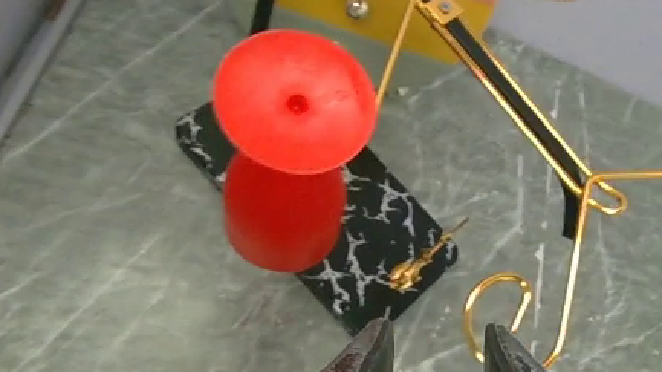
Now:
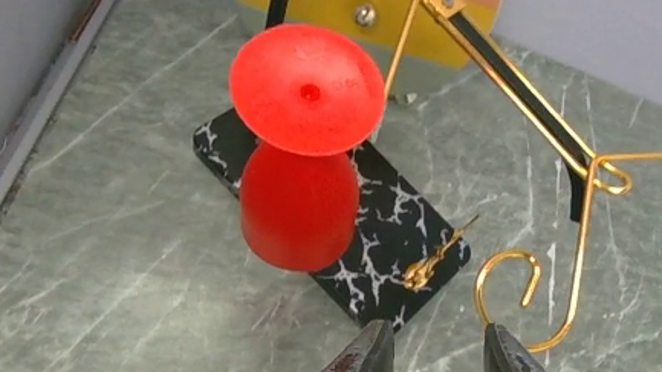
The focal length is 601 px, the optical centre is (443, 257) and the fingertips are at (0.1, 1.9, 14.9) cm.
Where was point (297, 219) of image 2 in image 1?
[281, 225]
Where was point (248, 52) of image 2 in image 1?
[233, 58]
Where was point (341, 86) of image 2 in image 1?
[331, 98]
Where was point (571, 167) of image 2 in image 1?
[565, 184]
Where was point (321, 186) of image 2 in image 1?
[307, 190]
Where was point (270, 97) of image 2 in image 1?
[255, 107]
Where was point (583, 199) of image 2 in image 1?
[577, 219]
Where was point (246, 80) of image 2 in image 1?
[231, 89]
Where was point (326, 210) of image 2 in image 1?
[312, 214]
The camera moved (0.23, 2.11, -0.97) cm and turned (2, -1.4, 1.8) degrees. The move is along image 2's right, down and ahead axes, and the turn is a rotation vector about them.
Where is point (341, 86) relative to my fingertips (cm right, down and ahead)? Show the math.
In image 1: (331, 98)
Lens distortion: small
Corrected for the turn = (331, 98) rotated by (-2, 1.4, -1.8) degrees = (342, 124)
Disparity in y = 124 - 86 = 38 px
Pixels from centre = 124 - 257 = -133 px
Depth = (focal length * move down - pixels from centre * move ahead) / disparity = (601 * 2.11 - (-133) * (-0.97)) / 38 = (1268.11 - 129.01) / 38 = 1139.1 / 38 = 30.0 cm
Right of the camera = (x - centre x) * depth / focal length = (341 - 443) * 30.0 / 601 = -5.1 cm
Down from the camera = (y - centre y) * depth / focal length = (86 - 257) * 30.0 / 601 = -8.5 cm
From the fingertips = (right, down, depth) - fingertips = (-5.1, -8.5, 30.0) - (0.1, 1.9, 14.9) = (-5.2, -10.4, 15.1) cm
Is that point where the fingertips would close? no
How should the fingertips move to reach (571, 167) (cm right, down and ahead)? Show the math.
In image 1: (565, 184)
Lens distortion: small
Corrected for the turn = (565, 184) rotated by (-2, 1.4, -1.8) degrees = (578, 201)
Disparity in y = 201 - 167 = 34 px
Pixels from centre = 201 - 257 = -56 px
Depth = (focal length * move down - pixels from centre * move ahead) / disparity = (601 * 2.11 - (-56) * (-0.97)) / 34 = (1268.11 - 54.32) / 34 = 1213.79 / 34 = 35.7 cm
Right of the camera = (x - centre x) * depth / focal length = (571 - 443) * 35.7 / 601 = 7.6 cm
Down from the camera = (y - centre y) * depth / focal length = (167 - 257) * 35.7 / 601 = -5.3 cm
From the fingertips = (right, down, depth) - fingertips = (7.6, -5.3, 35.7) - (0.1, 1.9, 14.9) = (7.5, -7.2, 20.8) cm
Is that point where the fingertips would close? no
